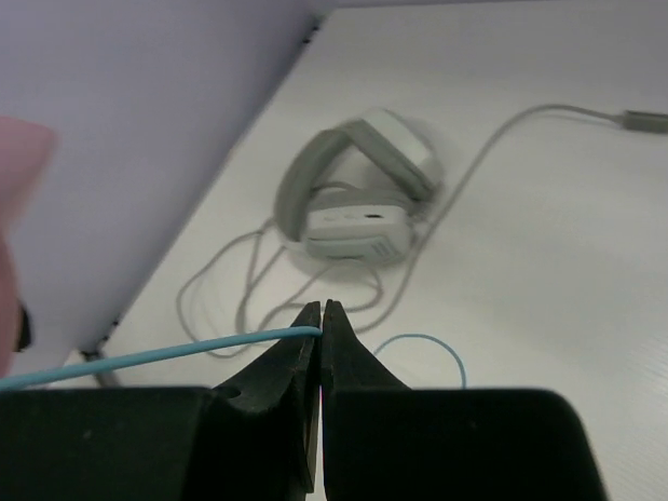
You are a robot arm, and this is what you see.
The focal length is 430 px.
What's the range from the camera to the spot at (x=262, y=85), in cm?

About 78.9 centimeters

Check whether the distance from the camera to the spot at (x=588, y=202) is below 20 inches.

Yes

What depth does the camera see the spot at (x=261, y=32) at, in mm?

About 757 millimeters

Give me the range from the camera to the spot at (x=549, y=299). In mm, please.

About 350 millimeters

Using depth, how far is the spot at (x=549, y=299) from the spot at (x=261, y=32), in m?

About 0.665 meters

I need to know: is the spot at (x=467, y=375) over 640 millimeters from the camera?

No

